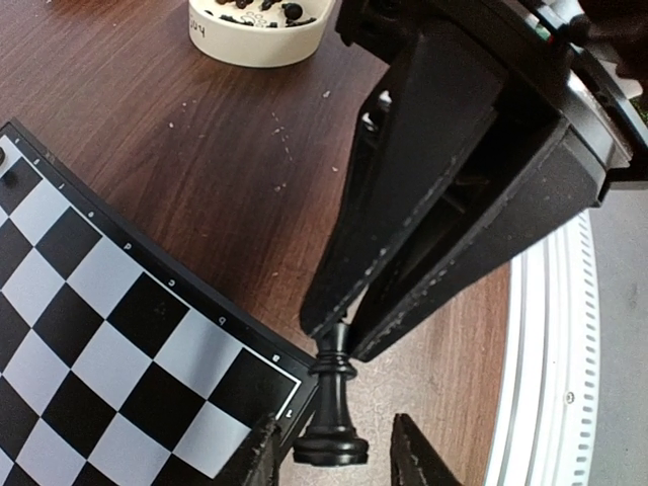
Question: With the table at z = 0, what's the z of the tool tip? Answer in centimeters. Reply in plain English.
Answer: The drop is 8.1 centimetres.

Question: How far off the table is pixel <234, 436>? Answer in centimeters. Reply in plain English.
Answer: It's 1.6 centimetres up.

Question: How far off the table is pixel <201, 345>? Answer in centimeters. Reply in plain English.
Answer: Its height is 1.7 centimetres.

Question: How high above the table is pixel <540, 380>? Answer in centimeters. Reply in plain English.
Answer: Its height is 0.0 centimetres.

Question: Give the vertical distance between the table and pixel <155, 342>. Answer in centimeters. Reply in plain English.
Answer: It's 1.7 centimetres up.

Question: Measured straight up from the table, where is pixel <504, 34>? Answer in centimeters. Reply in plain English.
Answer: It's 16.0 centimetres up.

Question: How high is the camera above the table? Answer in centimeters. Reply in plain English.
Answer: It's 18.3 centimetres up.

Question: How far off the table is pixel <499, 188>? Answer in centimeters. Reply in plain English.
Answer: Its height is 13.8 centimetres.

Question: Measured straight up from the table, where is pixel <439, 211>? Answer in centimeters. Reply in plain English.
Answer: It's 12.4 centimetres up.

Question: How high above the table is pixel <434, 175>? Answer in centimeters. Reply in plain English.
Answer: It's 13.5 centimetres up.

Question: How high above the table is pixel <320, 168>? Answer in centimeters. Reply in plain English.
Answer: Its height is 0.0 centimetres.

